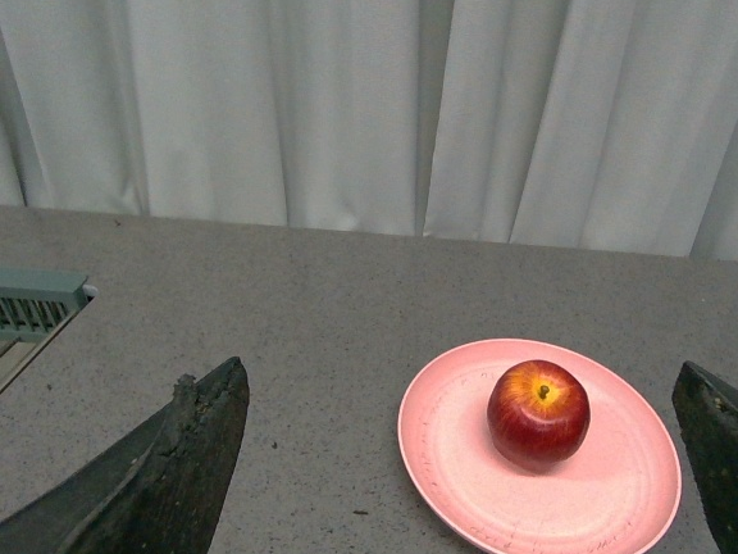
| fingertip distance (the apple at (537, 413)) (cm) | 30 |
